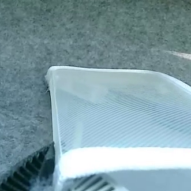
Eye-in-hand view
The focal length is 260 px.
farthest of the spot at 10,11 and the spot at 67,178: The spot at 10,11.
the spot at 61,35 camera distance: 30.7cm.
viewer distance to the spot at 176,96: 27.7cm.
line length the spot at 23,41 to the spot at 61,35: 4.4cm.
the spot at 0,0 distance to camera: 31.5cm.
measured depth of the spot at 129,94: 27.1cm.
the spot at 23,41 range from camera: 29.8cm.
